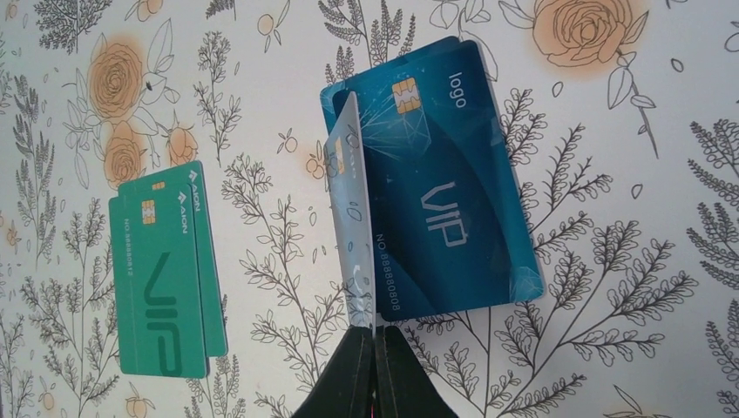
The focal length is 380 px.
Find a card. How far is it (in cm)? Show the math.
Location: (152, 221)
Opposite edges: (148, 191), (164, 375)
Size in pixels = sqrt((164 - 148)^2 + (375 - 191)^2) = 185 px
Real size: about 8.5 cm
Depth = focal length * real size / size in pixels = 380 * 8.5 / 185 = 17.5 cm
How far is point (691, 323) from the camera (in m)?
0.10
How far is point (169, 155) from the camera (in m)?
0.17
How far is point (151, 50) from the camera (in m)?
0.17
